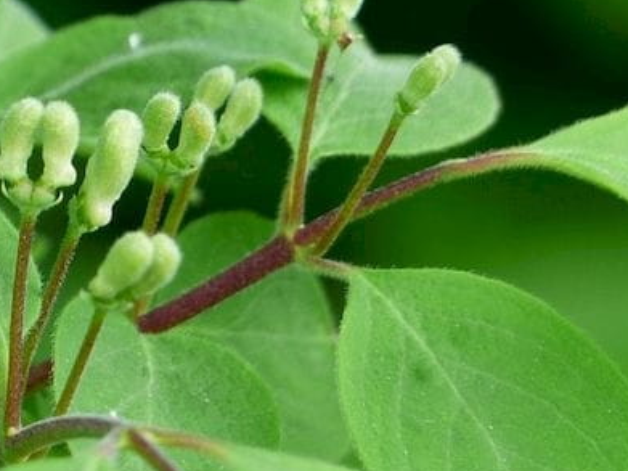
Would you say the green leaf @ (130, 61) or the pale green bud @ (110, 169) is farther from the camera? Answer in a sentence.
Of the green leaf @ (130, 61) and the pale green bud @ (110, 169), the more distant from the viewpoint is the green leaf.
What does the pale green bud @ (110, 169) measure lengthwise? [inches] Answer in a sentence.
Physically, the pale green bud @ (110, 169) is about 0.4 in in length.
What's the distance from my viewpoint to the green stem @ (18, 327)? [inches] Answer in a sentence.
The green stem @ (18, 327) is at a depth of 9.3 in.
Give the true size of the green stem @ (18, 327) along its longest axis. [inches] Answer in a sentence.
The longest measurement of the green stem @ (18, 327) is around 0.7 in.
